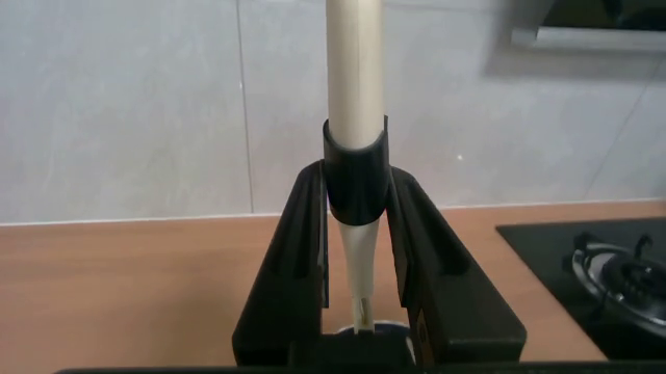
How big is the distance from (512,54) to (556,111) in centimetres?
16.3

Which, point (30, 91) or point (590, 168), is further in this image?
point (590, 168)

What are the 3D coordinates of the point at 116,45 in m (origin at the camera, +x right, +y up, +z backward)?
(-0.325, 0.220, -0.506)

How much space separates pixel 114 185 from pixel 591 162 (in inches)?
39.52

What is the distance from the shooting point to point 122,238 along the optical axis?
60.2 cm

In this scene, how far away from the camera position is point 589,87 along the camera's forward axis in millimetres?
663

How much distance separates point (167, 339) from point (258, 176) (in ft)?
1.095

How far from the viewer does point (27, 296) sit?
1.578 feet

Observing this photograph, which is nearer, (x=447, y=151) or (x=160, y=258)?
(x=160, y=258)

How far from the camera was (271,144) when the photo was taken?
64.6cm

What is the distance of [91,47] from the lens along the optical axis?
50.2 centimetres

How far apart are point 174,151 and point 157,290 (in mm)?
248

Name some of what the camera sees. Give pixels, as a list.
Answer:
- cream-handled knife (357,72)

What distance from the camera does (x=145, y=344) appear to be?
1.449 feet

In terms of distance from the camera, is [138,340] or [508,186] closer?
[138,340]

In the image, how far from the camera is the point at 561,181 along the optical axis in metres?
0.826

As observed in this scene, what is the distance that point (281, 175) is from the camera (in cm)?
68.9

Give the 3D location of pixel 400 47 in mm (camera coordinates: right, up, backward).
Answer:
(117, 247, -580)
